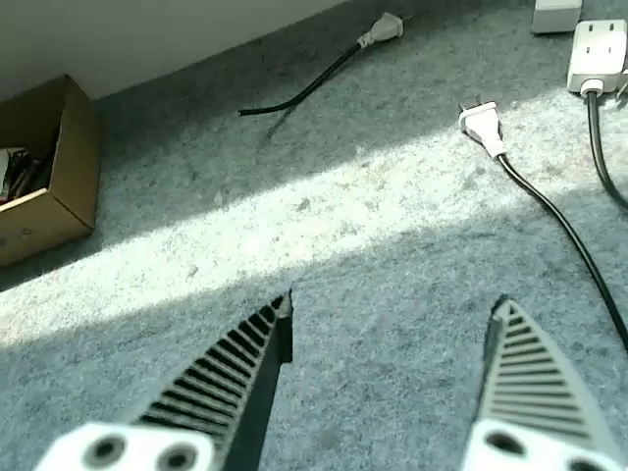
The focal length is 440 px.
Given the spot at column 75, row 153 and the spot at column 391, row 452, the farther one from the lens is the spot at column 75, row 153.
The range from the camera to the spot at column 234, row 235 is 0.31 m.
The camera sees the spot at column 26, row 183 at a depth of 0.39 m.
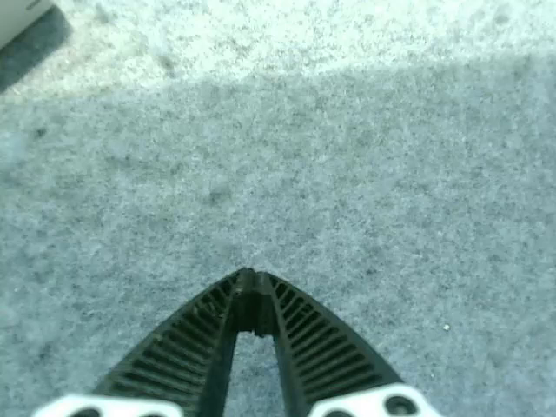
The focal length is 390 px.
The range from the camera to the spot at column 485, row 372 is 0.14 m.
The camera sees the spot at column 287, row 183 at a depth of 0.15 m.
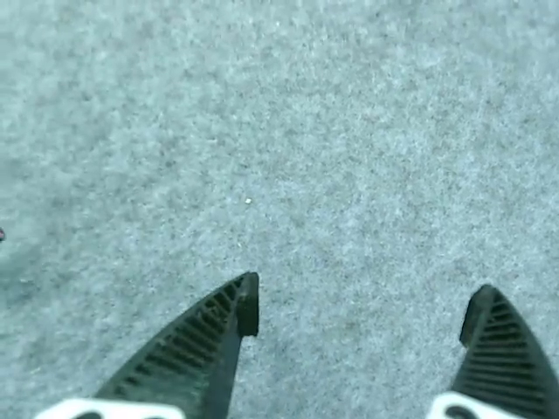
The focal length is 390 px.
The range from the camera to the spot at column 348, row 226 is 0.16 m.
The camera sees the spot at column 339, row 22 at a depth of 0.18 m.
